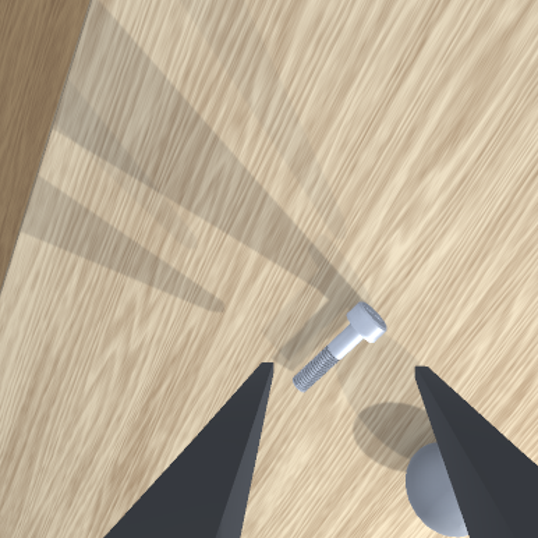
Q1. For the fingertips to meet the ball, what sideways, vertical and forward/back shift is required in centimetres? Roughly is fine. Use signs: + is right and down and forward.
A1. [5, 7, 0]

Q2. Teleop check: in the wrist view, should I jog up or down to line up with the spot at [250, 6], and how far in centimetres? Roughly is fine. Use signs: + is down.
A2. -15

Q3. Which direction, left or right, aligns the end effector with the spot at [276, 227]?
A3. left

